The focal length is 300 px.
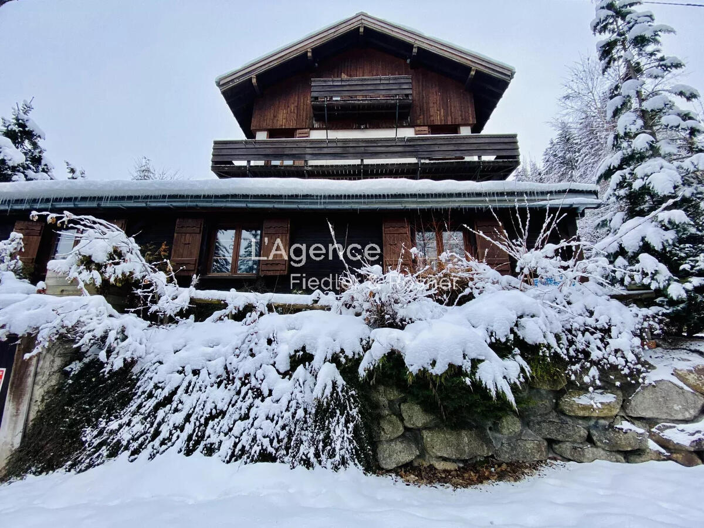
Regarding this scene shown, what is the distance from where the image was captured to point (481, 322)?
3363mm

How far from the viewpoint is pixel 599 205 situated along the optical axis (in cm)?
666

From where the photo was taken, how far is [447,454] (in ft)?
10.6

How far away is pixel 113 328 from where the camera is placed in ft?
11.2

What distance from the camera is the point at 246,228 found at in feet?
24.8

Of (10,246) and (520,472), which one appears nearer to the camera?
(520,472)

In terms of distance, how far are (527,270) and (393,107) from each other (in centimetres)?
817

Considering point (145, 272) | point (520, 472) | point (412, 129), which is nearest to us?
point (520, 472)

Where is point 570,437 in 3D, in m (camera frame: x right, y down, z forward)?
(2.43, 1.93, 3.37)

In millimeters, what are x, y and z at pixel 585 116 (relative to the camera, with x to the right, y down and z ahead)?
(10974, -6926, 14195)

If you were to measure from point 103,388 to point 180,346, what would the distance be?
0.89 m

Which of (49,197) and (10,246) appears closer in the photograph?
(10,246)

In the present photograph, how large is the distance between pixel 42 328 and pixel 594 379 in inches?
243

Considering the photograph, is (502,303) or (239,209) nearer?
(502,303)

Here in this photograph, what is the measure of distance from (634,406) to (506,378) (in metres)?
1.76

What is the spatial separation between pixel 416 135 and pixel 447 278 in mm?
7525

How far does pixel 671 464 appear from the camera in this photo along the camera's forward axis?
3145 mm

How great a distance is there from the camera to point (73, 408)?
336 centimetres

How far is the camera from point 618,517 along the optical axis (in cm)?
227

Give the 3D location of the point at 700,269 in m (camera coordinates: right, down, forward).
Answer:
(5.39, 0.09, 4.68)

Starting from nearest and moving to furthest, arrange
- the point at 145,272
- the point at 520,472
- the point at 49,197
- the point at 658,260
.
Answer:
the point at 520,472 < the point at 145,272 < the point at 658,260 < the point at 49,197

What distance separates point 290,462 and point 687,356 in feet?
16.2

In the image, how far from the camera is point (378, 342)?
10.6ft
